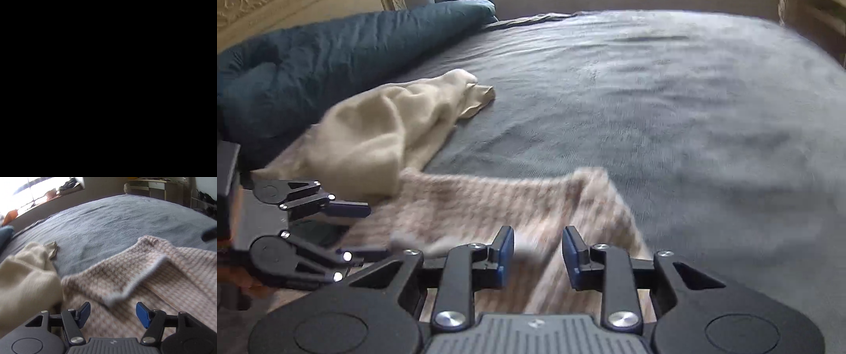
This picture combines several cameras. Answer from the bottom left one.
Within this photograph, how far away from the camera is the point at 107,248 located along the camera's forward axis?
33.4 centimetres

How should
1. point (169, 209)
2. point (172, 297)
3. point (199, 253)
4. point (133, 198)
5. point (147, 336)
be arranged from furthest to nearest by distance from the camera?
1. point (133, 198)
2. point (169, 209)
3. point (199, 253)
4. point (172, 297)
5. point (147, 336)

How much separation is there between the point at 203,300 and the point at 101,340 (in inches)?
7.47

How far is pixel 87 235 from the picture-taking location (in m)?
0.421

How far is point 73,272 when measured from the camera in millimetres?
282

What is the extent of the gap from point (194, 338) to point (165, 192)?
1706mm

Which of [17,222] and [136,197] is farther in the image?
[17,222]

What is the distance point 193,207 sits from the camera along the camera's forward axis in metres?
1.257

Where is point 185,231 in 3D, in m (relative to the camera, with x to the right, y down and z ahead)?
(0.270, -0.126, 0.354)

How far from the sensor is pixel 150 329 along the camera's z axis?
0.216 ft

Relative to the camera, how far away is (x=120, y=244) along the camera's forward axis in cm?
34.1

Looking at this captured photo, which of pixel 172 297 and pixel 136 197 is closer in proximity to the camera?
pixel 172 297

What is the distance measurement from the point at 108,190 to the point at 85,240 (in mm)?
1699

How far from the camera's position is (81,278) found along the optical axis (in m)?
0.233

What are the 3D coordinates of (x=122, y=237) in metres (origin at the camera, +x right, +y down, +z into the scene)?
(0.043, -0.087, 0.368)

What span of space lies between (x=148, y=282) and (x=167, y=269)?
0.170 ft

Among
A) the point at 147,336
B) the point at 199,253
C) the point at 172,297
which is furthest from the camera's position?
the point at 199,253

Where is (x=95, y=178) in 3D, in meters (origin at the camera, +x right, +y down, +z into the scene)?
(-0.213, -1.334, 1.516)

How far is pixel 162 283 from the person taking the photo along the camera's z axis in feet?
0.659

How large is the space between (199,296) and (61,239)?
47.3cm

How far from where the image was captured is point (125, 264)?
0.246 meters

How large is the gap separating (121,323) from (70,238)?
0.361 metres

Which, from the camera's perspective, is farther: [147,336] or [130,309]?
[130,309]
